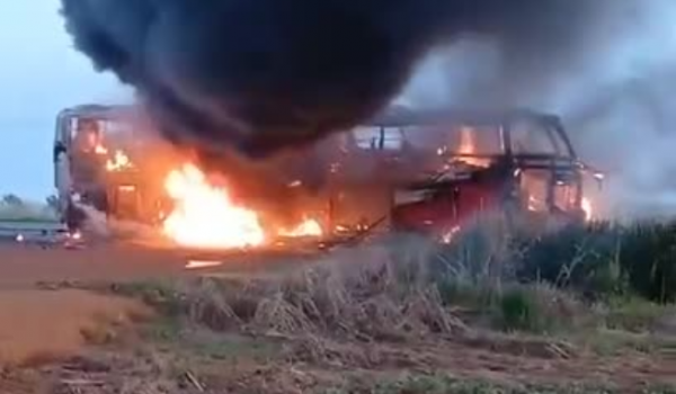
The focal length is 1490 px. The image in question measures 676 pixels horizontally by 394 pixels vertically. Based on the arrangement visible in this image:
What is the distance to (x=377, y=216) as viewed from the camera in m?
21.0

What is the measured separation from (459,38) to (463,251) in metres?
2.65

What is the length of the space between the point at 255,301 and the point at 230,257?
6.46 m

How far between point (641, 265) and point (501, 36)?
303 centimetres

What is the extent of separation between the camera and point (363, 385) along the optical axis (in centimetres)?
980

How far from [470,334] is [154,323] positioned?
2660 mm

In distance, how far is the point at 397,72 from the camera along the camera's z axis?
18.8m

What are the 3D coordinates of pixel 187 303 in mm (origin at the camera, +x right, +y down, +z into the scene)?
(-1316, 932, 13023)

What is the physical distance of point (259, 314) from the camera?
41.1 ft

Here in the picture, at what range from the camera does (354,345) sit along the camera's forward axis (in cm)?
1188

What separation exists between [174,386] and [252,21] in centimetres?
962

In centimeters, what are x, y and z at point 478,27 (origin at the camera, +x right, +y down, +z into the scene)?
(162, -195, 1714)

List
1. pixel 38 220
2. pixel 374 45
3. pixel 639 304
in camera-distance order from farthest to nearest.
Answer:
pixel 38 220 > pixel 374 45 > pixel 639 304

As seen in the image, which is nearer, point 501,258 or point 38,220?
point 501,258

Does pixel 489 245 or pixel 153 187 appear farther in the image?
pixel 153 187

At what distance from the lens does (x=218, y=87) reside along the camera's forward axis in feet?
65.5

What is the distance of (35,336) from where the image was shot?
11.3 meters

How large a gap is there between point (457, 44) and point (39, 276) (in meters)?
5.64

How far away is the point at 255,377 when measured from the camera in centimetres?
1002

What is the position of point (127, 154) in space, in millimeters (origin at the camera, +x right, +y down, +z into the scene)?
(-3184, -640, 22547)

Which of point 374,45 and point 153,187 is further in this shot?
point 153,187

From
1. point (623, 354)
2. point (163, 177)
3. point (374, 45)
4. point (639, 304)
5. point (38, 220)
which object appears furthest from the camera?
point (38, 220)

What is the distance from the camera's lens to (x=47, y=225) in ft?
99.6
